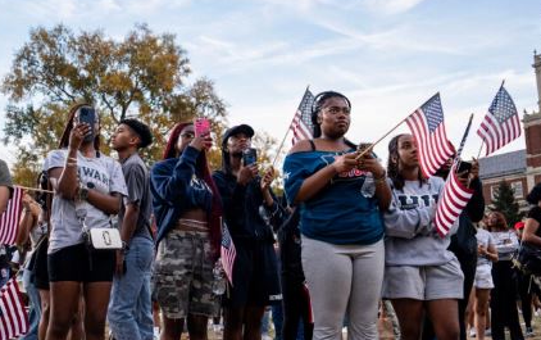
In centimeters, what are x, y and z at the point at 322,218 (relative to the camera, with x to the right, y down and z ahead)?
(33, 31, 428)

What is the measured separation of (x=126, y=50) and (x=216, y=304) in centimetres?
2736

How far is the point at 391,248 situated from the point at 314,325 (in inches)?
32.0

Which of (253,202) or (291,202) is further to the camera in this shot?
(253,202)

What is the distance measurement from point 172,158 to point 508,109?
2589 mm

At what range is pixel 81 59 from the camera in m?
30.2

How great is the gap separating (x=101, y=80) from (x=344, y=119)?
88.8 ft

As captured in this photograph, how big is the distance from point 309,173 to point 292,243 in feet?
8.74

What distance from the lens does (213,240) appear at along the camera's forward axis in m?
4.97

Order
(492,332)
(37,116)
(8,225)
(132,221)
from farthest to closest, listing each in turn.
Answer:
(37,116) > (492,332) > (8,225) > (132,221)

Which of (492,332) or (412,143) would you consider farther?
(492,332)

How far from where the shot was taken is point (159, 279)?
4767mm

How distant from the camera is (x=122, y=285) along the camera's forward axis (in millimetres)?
5136

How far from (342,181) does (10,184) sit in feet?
7.55

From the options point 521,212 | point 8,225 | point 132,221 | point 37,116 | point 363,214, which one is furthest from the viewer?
point 521,212

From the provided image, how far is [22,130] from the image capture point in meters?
30.1

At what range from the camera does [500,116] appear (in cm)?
506

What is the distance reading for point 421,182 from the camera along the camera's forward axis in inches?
197

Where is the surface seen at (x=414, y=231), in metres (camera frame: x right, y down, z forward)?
(0.98, 0.42, 4.64)

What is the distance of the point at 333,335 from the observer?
13.9 feet

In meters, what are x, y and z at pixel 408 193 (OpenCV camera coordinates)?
(0.99, 0.17, 4.89)

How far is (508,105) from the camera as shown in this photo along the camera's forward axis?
5123 mm
